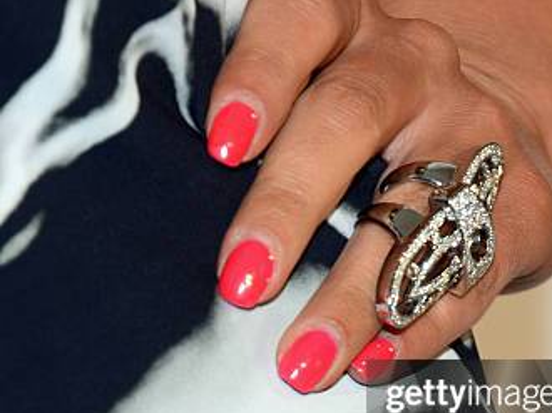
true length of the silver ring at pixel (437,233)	4.5 cm.
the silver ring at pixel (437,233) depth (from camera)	51.8 cm.
